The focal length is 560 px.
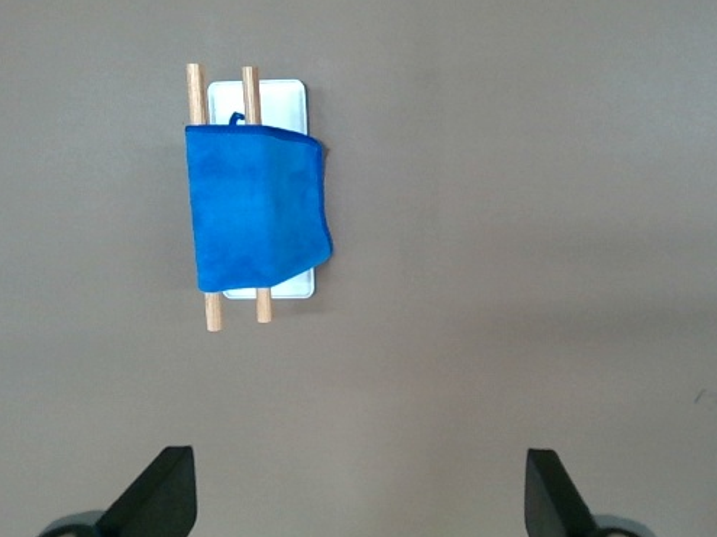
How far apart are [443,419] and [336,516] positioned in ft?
0.611

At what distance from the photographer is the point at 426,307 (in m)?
0.645

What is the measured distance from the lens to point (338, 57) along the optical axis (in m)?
0.611

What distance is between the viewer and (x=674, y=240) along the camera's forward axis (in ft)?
1.969

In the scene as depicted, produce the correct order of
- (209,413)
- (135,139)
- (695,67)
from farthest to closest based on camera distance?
(209,413) > (135,139) > (695,67)

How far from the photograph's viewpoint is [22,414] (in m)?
0.724

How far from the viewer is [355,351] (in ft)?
2.175

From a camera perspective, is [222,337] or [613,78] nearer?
[613,78]

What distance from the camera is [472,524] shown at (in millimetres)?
682

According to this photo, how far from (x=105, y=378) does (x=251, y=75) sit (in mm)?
420

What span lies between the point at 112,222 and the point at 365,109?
1.057 ft

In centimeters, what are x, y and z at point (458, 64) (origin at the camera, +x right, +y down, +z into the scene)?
(10.8, -21.9, 59.7)

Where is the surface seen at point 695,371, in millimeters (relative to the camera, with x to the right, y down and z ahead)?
(391, 119, 621)

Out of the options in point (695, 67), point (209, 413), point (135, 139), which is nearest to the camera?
point (695, 67)

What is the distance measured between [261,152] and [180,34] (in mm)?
208

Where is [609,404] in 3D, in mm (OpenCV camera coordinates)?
(295, 160, 639)

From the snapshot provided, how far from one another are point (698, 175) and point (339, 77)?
1.334 ft

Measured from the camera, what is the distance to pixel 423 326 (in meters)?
0.649

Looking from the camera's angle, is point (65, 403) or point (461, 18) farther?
point (65, 403)

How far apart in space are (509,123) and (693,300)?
28.9 centimetres

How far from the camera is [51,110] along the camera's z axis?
2.152 ft

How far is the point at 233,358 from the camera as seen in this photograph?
681mm

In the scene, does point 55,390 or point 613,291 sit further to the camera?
point 55,390
